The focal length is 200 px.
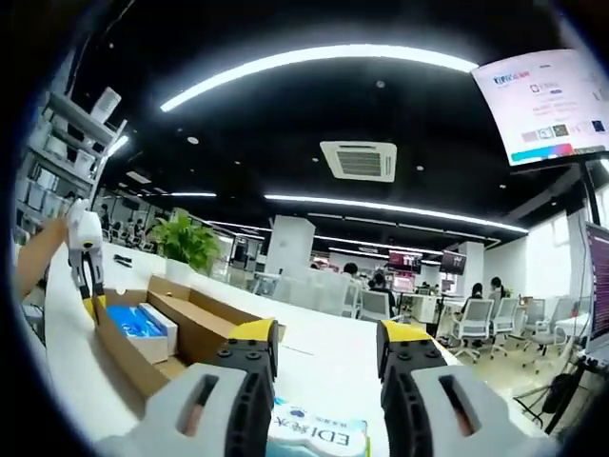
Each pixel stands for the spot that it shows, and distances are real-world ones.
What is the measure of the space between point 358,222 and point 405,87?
360.9cm

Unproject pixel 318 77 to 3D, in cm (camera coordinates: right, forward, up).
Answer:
(-2.5, 156.9, 154.1)

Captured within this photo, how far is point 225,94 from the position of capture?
72.31 inches

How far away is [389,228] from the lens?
480.6cm

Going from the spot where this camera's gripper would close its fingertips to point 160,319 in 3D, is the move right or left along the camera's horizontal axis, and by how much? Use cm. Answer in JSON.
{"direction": "left", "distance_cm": 31.3}

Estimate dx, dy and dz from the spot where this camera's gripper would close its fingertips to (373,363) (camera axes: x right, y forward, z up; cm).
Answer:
(13.5, 33.1, -30.9)

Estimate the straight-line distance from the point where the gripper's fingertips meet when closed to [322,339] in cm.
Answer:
58.7

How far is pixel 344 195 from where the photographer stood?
12.718 ft

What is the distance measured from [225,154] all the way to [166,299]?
3411 millimetres

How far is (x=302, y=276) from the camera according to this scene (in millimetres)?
1316

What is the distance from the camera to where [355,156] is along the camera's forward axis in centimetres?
248.8

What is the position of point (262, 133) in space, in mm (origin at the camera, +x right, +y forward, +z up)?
(-828, 2511, 1390)

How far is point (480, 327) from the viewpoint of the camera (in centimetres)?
191.6

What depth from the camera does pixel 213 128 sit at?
2.432 m

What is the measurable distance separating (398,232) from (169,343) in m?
5.052

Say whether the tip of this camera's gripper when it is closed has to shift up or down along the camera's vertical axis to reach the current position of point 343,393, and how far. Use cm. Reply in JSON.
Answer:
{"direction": "down", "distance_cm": 25.6}

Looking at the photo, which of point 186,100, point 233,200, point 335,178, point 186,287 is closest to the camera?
point 186,287

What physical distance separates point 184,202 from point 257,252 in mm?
2751

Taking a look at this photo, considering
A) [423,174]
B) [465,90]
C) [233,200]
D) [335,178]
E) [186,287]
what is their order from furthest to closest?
[233,200]
[335,178]
[423,174]
[465,90]
[186,287]

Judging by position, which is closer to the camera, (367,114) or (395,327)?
(395,327)

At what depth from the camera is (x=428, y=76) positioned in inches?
48.87

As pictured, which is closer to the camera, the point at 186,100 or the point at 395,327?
the point at 395,327

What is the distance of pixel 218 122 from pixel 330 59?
1.850 m

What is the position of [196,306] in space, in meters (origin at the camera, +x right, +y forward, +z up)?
(-0.332, 0.435, -0.197)

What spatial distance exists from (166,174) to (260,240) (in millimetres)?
3240

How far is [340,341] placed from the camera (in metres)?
0.627

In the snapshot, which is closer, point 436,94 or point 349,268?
point 436,94
